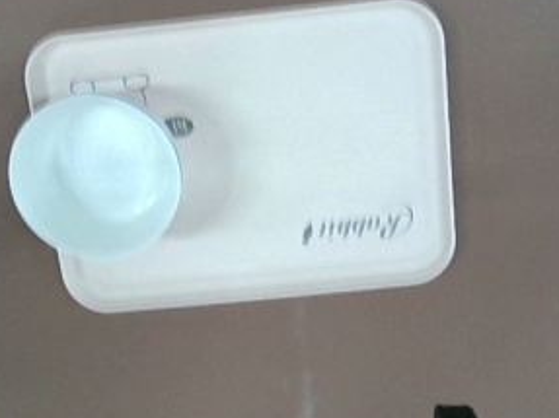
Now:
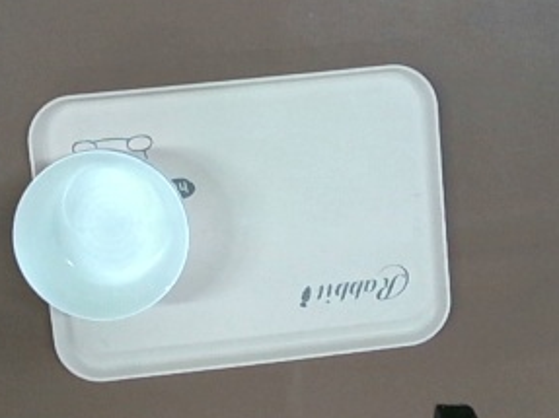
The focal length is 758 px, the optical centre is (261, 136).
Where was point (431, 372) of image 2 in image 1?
[435, 309]
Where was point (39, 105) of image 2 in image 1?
[35, 41]
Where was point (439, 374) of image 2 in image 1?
[444, 311]
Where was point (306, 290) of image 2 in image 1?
[308, 228]
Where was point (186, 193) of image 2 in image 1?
[184, 132]
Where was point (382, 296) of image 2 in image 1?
[386, 235]
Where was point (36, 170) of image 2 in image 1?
[33, 106]
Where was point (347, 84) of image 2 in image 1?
[349, 18]
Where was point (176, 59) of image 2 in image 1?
out of view
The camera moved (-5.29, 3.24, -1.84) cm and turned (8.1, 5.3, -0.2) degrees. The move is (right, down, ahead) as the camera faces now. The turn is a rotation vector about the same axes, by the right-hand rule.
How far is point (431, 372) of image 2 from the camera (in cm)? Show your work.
Match in image 1: (435, 309)
Lens distortion: small
With the camera's turn undone = (435, 309) rotated by (-8.1, -5.3, 0.2) degrees = (368, 423)
Shift in x = 368 - 431 = -63 px
Pixels from centre = 368 - 261 = 107 px
Depth = (focal length × move right - pixels from centre × move ahead) / shift = (758 × (-5.29) - 107 × (-1.84)) / (-63) = (-4009.82 - (-196.88)) / (-63) = -3812.94 / (-63) = 60.5 cm
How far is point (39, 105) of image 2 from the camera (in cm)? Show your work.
Match in image 1: (35, 41)
Lens distortion: small
With the camera's turn undone = (35, 41) rotated by (-8.1, -5.3, 0.2) degrees = (-42, 146)
Shift in x = -42 - 39 = -81 px
Pixels from centre = -42 - 261 = -303 px
Depth = (focal length × move right - pixels from centre × move ahead) / shift = (758 × (-5.29) - (-303) × (-1.84)) / (-81) = (-4009.82 - 557.52) / (-81) = -4567.34 / (-81) = 56.4 cm
